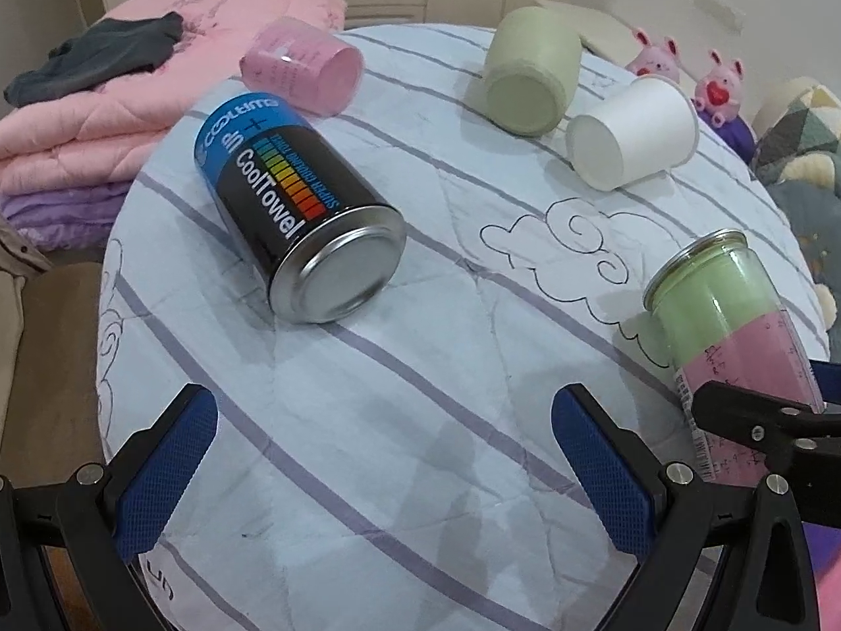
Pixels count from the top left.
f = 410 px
need width of the black-and-blue CoolTowel can

about 2.1 inches

What is the direct line distance between the green cup @ 529,72 and the pink cup @ 301,64?

about 6.0 inches

Distance of the pink cup @ 301,64 from the lens?

about 9.6 inches

What depth would a depth sensor at the camera report for the white paper cup @ 631,137?

about 8.1 inches

Given the black-and-blue CoolTowel can and the green cup @ 529,72, return the one closer to the camera.

the black-and-blue CoolTowel can

